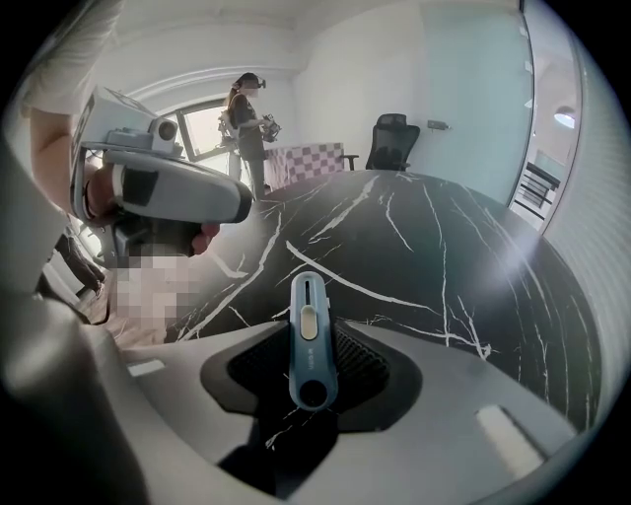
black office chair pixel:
x=389, y=138
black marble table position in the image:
x=444, y=256
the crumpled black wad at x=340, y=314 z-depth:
crumpled black wad not found
